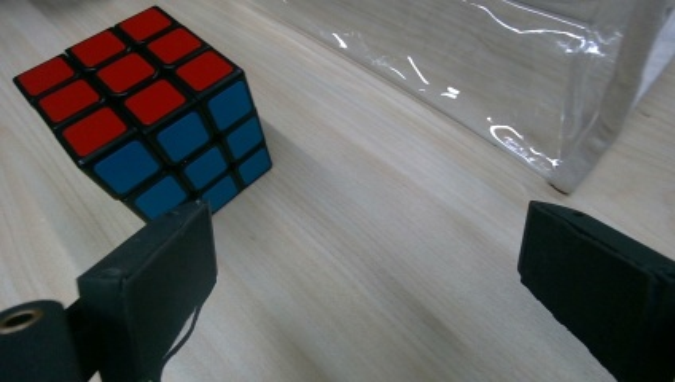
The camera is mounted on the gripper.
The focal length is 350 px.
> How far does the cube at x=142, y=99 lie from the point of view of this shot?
10.6 cm
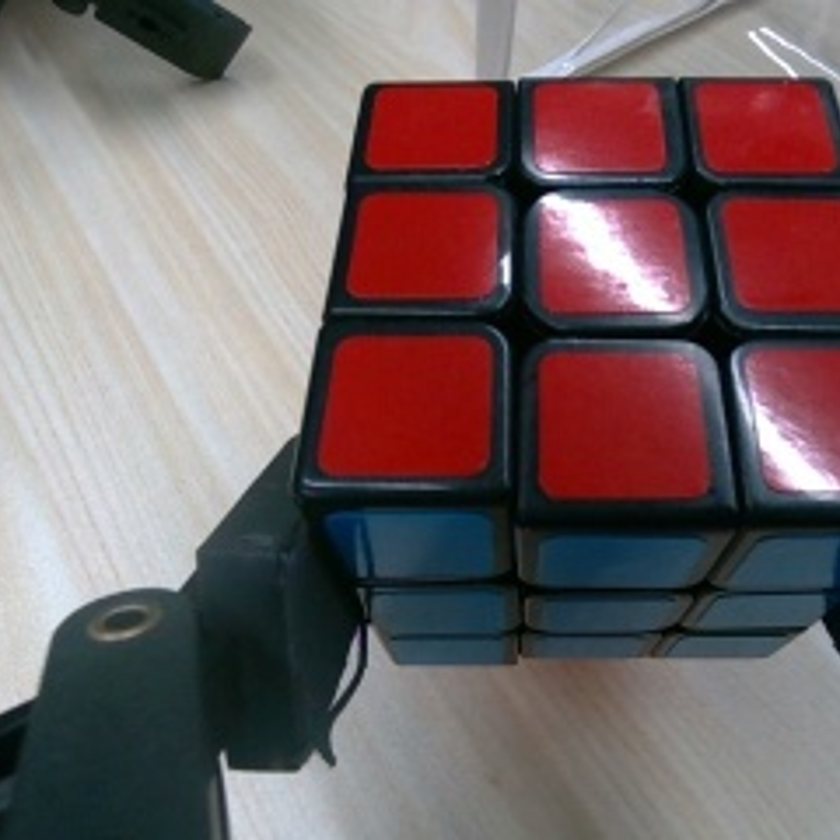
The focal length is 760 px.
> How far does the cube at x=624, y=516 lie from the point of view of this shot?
6.7 cm
